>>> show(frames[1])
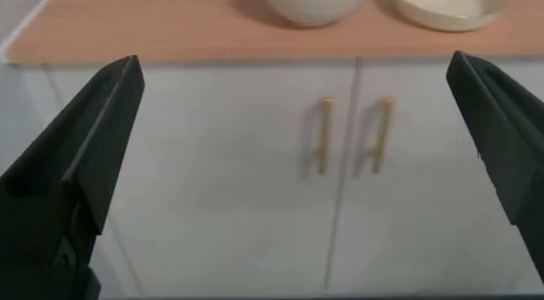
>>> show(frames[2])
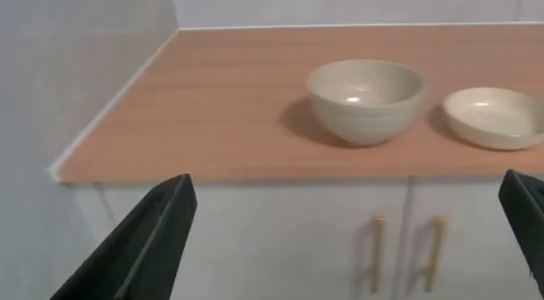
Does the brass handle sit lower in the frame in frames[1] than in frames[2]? no
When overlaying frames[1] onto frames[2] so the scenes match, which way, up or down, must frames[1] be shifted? down
